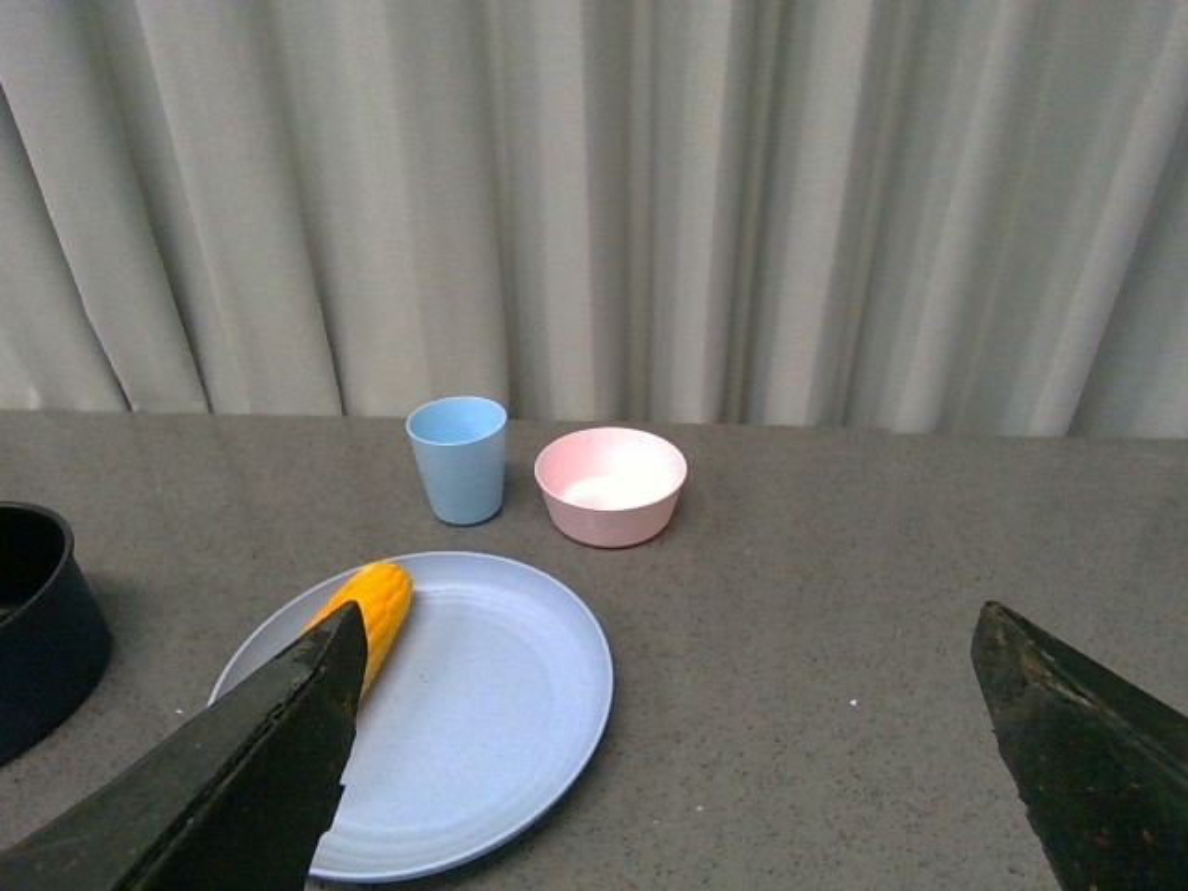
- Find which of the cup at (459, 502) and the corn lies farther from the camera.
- The cup
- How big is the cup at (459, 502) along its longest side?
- 4.1 inches
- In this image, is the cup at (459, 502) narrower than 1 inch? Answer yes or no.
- No
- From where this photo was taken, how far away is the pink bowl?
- 25.0 inches
